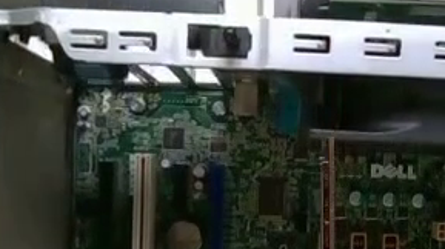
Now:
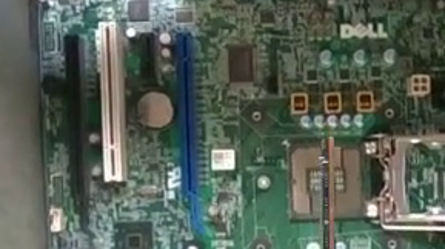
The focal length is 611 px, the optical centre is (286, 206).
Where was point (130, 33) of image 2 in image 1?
[164, 163]
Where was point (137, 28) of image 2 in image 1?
[172, 158]
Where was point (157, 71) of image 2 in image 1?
[189, 200]
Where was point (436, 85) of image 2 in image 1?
out of view
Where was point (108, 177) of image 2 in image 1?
out of view
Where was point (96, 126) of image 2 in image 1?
out of view
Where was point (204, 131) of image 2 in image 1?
out of view
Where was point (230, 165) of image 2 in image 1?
out of view
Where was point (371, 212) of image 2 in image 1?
out of view
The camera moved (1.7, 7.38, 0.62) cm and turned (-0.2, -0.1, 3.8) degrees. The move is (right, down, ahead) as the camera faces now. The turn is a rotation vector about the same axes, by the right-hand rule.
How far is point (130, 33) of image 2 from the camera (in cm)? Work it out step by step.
In image 1: (164, 163)
Lens distortion: small
With the camera's turn undone = (164, 163) rotated by (0.2, 0.1, -3.8) degrees = (162, 169)
Shift in y = 169 − 33 = 136 px
Pixels from centre = 169 − 206 = -37 px
Depth = (focal length × move down − pixels from centre × move ahead) / shift = (611 × 7.38 − (-37) × 0.62) / 136 = (4509.18 − (-22.94)) / 136 = 4532.12 / 136 = 33.3 cm
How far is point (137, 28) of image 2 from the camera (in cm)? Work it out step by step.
In image 1: (172, 158)
Lens distortion: small
With the camera's turn undone = (172, 158) rotated by (0.2, 0.1, -3.8) degrees = (170, 163)
Shift in y = 163 − 28 = 135 px
Pixels from centre = 163 − 206 = -43 px
Depth = (focal length × move down − pixels from centre × move ahead) / shift = (611 × 7.38 − (-43) × 0.62) / 135 = (4509.18 − (-26.66)) / 135 = 4535.84 / 135 = 33.6 cm
